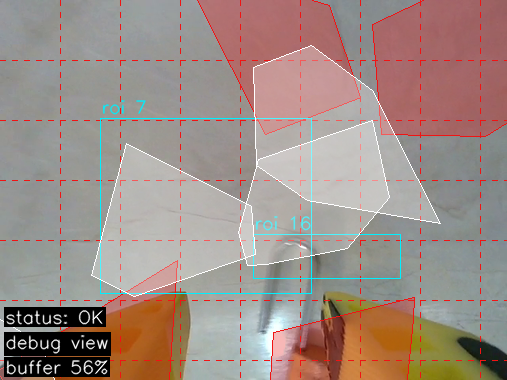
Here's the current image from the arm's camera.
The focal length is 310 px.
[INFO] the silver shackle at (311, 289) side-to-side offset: right 2.9 cm
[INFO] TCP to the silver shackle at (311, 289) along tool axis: 5.0 cm
